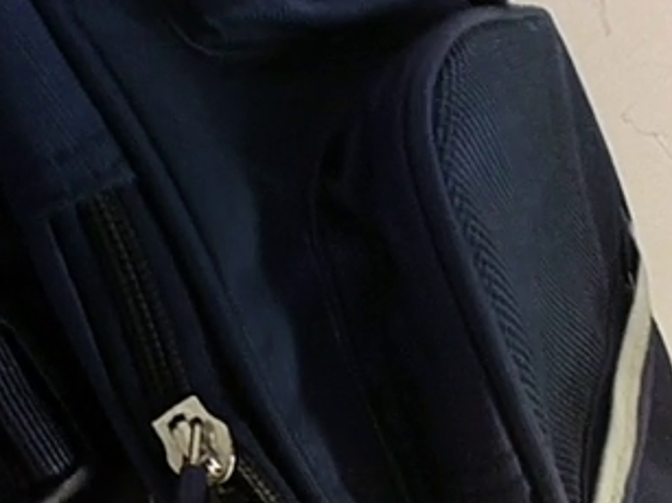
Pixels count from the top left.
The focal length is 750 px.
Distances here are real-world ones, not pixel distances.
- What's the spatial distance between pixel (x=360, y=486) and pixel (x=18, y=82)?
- About 3.0in
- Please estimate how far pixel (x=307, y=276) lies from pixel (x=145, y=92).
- About 1.4in
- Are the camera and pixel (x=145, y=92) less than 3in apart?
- No
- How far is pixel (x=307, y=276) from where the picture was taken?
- About 4.4in
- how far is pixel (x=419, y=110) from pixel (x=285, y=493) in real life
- About 2.2in
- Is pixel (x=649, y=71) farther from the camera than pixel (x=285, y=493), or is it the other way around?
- Pixel (x=649, y=71)
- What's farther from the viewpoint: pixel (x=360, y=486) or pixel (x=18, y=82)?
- Pixel (x=360, y=486)
